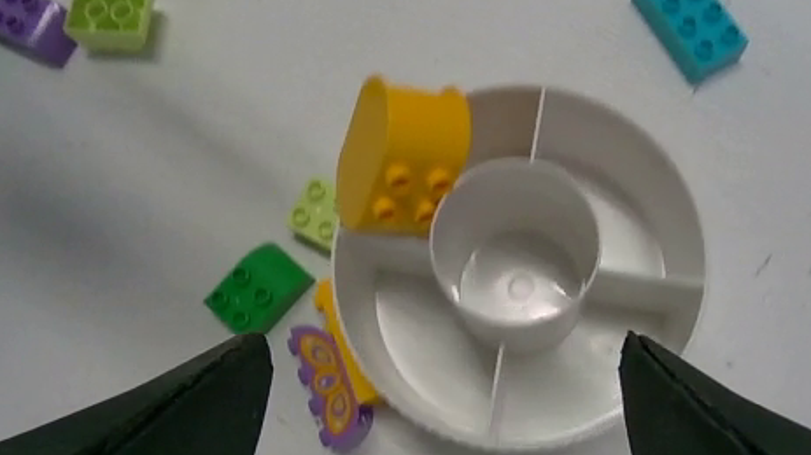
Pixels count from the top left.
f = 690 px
Prompt: Suppose something hits the green brick located at x=265, y=286 on the side opposite the purple brick located at x=20, y=18. Does the green brick located at x=265, y=286 move left or right in the image?
Response: left

Prompt: After a horizontal flip of the picture, would the purple brick located at x=20, y=18 sit further to the left or right than the green brick located at x=265, y=286?
Response: right

Prompt: Turn the image a quarter turn counterclockwise. Which of the green brick located at x=265, y=286 or the purple brick located at x=20, y=18 would then be further left?
Response: the purple brick

Prompt: After a quarter turn clockwise of the image, which of the green brick located at x=265, y=286 or the purple brick located at x=20, y=18 lies closer to the left edge?
Response: the green brick

